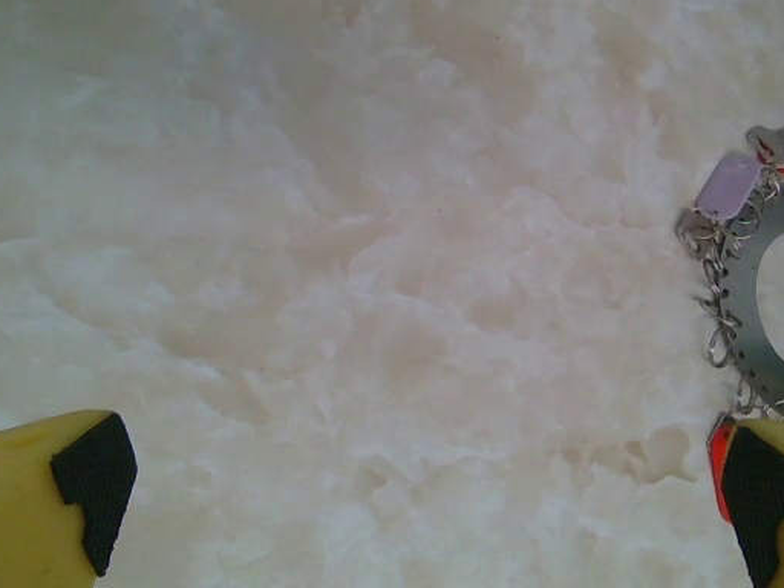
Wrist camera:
the white-tagged key located at (729, 186) horizontal side vs hand:
right
axial distance tip to the white-tagged key located at (729, 186) (cm):
25
